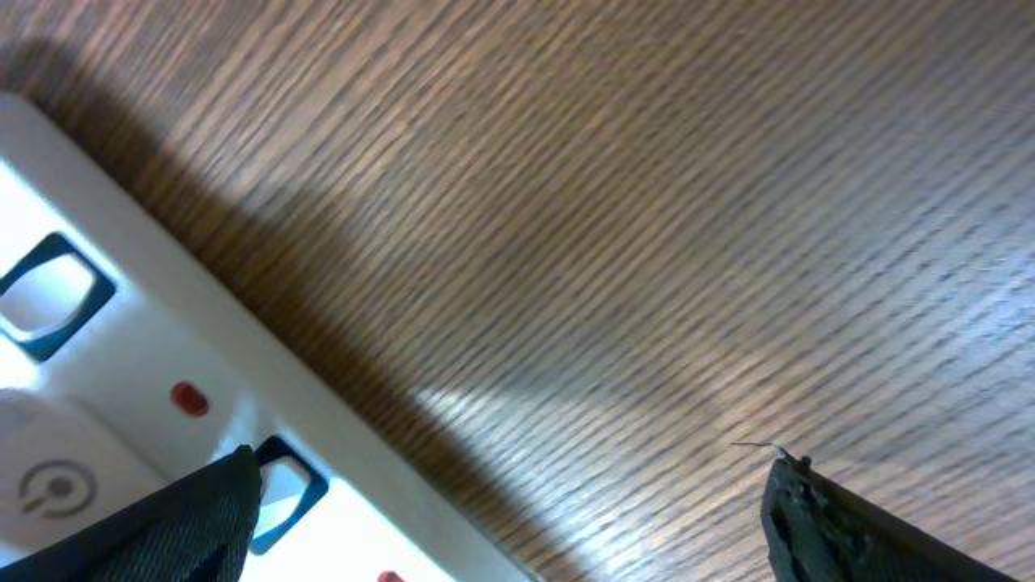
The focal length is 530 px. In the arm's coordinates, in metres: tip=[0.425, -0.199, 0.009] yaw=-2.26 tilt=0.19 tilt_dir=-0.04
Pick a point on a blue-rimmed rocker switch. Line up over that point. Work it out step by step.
Blue-rimmed rocker switch: pixel (47, 291)
Where the gripper would land: (522, 425)
Gap right in the picture ≈ -0.086 m
Gap up in the picture ≈ 0.033 m
Picture right, in the arm's axes = (cos(yaw), sin(yaw)) = (cos(-2.26), sin(-2.26)) = (-0.636, -0.772)
Picture up, in the arm's axes = (-sin(yaw), cos(yaw)) = (0.772, -0.636)
Move = gap right × picture right + gap up × picture up = -0.086 × (-0.636, -0.772) + 0.033 × (0.772, -0.636) = (0.080, 0.045) m
Target = tip + move = (0.425, -0.199) + (0.080, 0.045) = (0.505, -0.154) m
Distance to move = √(0.080² + 0.045²) = 0.092 m
Lined up already (within 0.02 m)? 0.092 ≥ 0.02, so no
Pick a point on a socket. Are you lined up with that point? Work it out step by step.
Socket: pixel (97, 437)
Where the gripper would land: (522, 425)
Gap right in the picture ≈ -0.071 m
Gap up in the picture ≈ 0.010 m (measured in the arm's xy plane; from this camera angle, the point appears below the landing spot)
Picture right, in the arm's axes = (cos(yaw), sin(yaw)) = (cos(-2.26), sin(-2.26)) = (-0.636, -0.772)
Picture up, in the arm's axes = (-sin(yaw), cos(yaw)) = (0.772, -0.636)
Move = gap right × picture right + gap up × picture up = -0.071 × (-0.636, -0.772) + 0.010 × (0.772, -0.636) = (0.053, 0.048) m
Target = tip + move = (0.425, -0.199) + (0.053, 0.048) = (0.478, -0.151) m
Distance to move = √(0.053² + 0.048²) = 0.072 m
Lined up (within 0.02 m)? 0.072 ≥ 0.02, so no
